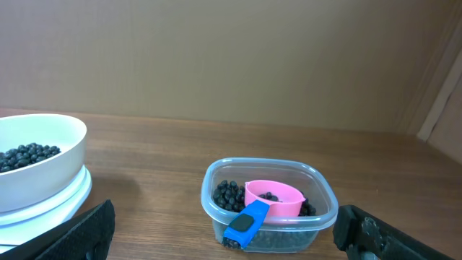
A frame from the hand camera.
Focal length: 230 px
I need the distance from the fingertips to the pink scoop.
a. 18.9 centimetres
b. 29.3 centimetres
c. 45.2 centimetres
a.
In the direction the gripper is pointing, how far off is the white bowl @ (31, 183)?
a. 27.7 centimetres
b. 13.4 centimetres
b.
Relative to my fingertips, how far to the side is the white bowl?
a. left 21.8 centimetres
b. right 21.8 centimetres
a.
